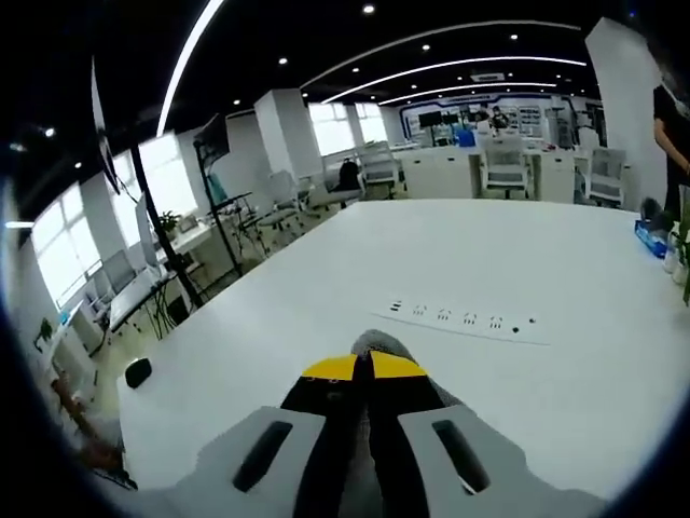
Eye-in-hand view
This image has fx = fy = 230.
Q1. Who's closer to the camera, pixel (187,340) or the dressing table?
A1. No dressing table in view.

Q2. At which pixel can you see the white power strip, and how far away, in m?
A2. (464,322), 0.30 m

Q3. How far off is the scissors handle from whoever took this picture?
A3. Scissors handle not visible.

